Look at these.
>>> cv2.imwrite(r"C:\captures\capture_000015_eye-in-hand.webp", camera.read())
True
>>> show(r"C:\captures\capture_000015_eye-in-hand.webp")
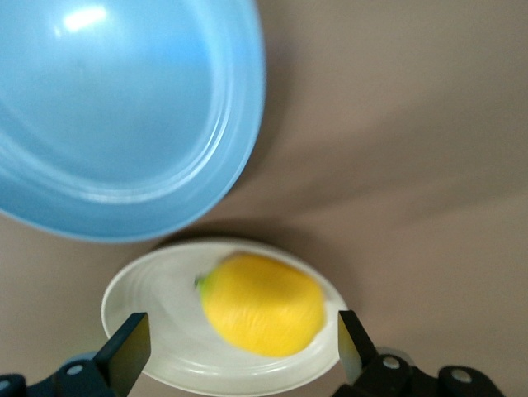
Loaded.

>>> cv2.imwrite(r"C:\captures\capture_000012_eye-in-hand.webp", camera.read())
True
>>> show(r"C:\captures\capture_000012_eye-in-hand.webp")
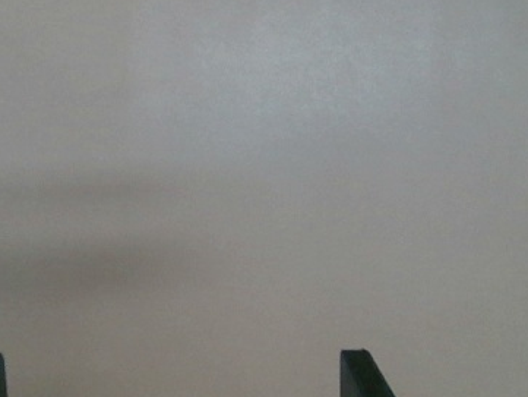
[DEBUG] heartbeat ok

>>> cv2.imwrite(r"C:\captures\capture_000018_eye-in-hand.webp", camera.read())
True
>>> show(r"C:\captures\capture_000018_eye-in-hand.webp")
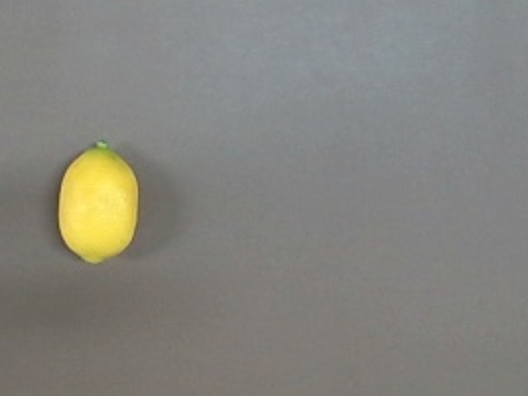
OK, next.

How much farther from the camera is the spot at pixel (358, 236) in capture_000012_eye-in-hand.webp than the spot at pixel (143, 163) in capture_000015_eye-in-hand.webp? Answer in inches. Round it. 18 inches
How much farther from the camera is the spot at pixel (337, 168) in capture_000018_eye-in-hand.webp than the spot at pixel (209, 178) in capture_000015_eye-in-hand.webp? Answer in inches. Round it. 18 inches
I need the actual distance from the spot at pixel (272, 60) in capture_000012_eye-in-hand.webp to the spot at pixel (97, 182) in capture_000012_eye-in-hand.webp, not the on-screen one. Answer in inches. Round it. 9 inches
